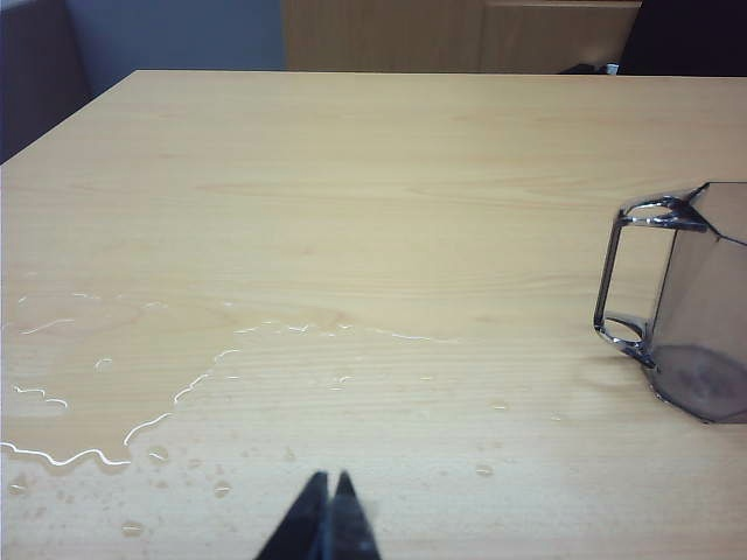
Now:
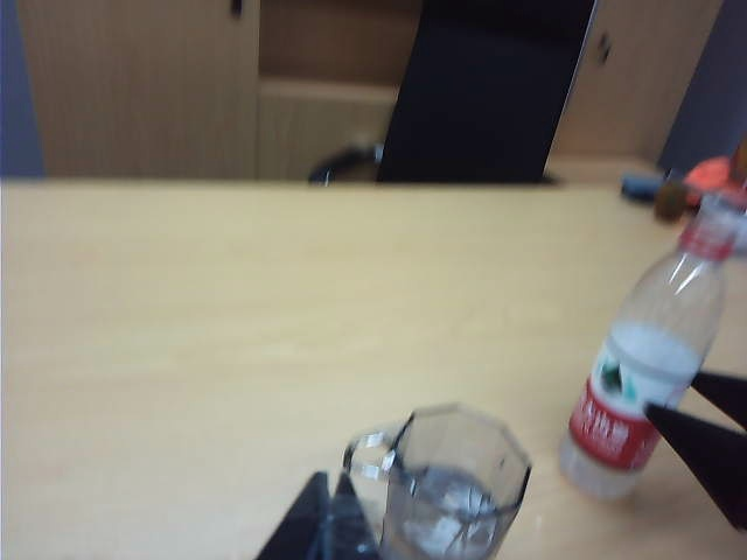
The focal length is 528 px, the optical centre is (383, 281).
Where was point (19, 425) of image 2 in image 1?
[274, 218]
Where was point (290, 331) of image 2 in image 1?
[522, 179]
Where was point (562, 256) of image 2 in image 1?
out of view
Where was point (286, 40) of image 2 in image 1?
out of view
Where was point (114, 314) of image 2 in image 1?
[353, 154]
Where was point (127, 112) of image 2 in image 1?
[360, 31]
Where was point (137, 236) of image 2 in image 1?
[371, 103]
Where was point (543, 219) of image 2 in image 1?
out of view
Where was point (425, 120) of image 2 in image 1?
[676, 23]
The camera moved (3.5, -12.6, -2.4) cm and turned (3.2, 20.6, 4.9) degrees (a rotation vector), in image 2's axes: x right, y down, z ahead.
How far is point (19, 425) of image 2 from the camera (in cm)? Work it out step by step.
In image 1: (274, 218)
Lens distortion: small
Corrected for the turn = (274, 218) rotated by (-3.2, -20.6, -4.9) degrees = (46, 260)
Disparity in y = 260 - 425 = -165 px
Pixels from centre = 260 - 281 = -21 px
Depth = (focal length × move down - pixels from centre × move ahead) / disparity = (528 × (-12.6) - (-21) × (-2.4)) / (-165) = (-6652.8 - 50.4) / (-165) = -6703.2 / (-165) = 40.6 cm
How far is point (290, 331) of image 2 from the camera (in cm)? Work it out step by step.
In image 1: (522, 179)
Lens distortion: small
Corrected for the turn = (522, 179) rotated by (-3.2, -20.6, -4.9) degrees = (321, 209)
Disparity in y = 209 - 331 = -122 px
Pixels from centre = 209 - 281 = -72 px
Depth = (focal length × move down - pixels from centre × move ahead) / disparity = (528 × (-12.6) - (-72) × (-2.4)) / (-122) = (-6652.8 - 172.8) / (-122) = -6825.6 / (-122) = 55.9 cm
